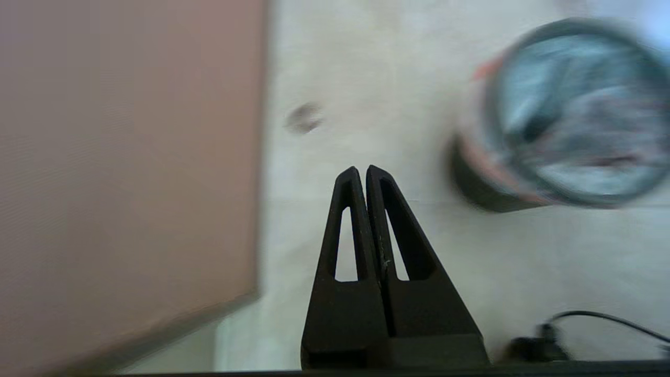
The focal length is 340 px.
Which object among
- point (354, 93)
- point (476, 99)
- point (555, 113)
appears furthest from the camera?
point (354, 93)

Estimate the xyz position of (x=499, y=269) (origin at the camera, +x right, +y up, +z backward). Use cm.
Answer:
(32.4, -15.0, -66.4)

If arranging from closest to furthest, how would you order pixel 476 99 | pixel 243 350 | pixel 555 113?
pixel 476 99 < pixel 555 113 < pixel 243 350

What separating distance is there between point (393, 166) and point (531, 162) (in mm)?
313

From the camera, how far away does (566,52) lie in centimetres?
47.8

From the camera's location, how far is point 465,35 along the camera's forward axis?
2.544 ft

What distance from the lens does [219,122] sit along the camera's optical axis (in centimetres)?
52.4

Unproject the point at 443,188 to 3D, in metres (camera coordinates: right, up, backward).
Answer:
(0.223, 0.009, -0.695)

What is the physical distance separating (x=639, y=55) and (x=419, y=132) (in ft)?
1.17

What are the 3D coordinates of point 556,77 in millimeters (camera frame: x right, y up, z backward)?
(333, 174, -505)

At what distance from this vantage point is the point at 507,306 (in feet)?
2.13

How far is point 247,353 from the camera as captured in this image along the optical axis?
2.079ft

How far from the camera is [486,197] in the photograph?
0.61m

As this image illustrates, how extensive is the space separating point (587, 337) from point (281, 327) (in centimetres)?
58.2

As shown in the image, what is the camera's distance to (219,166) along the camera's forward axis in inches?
20.42

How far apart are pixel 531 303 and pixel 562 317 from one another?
65mm

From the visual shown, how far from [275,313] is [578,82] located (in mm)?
637

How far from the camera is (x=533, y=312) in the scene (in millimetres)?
649

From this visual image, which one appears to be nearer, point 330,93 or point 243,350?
point 243,350

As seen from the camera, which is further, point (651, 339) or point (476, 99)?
point (651, 339)

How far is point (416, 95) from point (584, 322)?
56.2 cm

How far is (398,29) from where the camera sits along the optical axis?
78.4 centimetres
